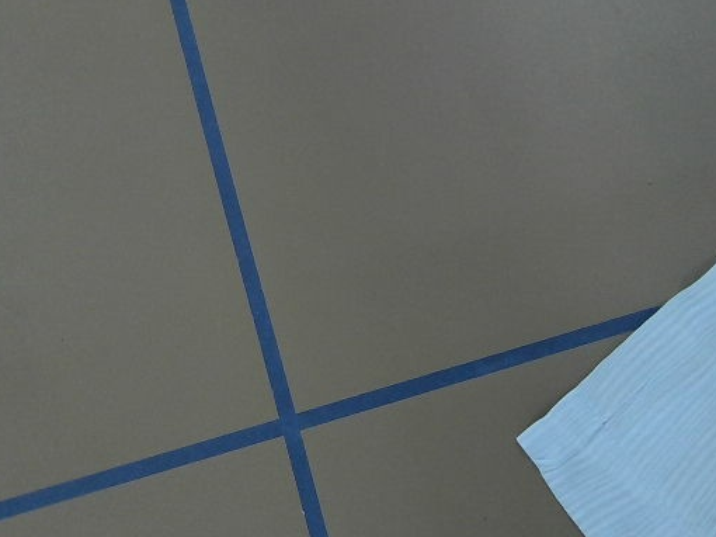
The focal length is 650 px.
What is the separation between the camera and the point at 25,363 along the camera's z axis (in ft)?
1.25

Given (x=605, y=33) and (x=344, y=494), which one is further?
(x=605, y=33)

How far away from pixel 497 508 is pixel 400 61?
277 millimetres

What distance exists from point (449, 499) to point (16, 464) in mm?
247

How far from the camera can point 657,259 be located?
0.40 meters

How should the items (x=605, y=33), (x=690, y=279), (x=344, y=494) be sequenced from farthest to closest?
(x=605, y=33)
(x=690, y=279)
(x=344, y=494)

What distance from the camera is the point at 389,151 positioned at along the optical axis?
0.41m

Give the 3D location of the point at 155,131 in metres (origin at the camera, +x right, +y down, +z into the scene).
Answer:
(-0.125, -0.085, 0.406)

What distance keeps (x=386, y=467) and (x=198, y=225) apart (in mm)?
181

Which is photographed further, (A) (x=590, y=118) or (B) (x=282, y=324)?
(A) (x=590, y=118)

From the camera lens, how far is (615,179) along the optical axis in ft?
1.33

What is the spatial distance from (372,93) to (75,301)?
220 mm

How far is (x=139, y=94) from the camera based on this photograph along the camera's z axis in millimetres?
410

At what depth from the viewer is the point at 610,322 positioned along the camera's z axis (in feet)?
1.28

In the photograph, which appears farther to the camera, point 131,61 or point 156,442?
point 131,61

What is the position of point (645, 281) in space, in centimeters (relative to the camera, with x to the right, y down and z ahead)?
(17.4, 0.8, 39.5)

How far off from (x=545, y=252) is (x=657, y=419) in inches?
4.59

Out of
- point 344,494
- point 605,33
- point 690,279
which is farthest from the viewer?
point 605,33

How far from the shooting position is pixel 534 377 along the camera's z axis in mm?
384

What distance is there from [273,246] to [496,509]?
0.20 metres

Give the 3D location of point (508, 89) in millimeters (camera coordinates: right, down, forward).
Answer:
(96, -114, 415)

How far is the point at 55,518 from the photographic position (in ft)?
1.20

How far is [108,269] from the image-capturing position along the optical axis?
39.1 centimetres
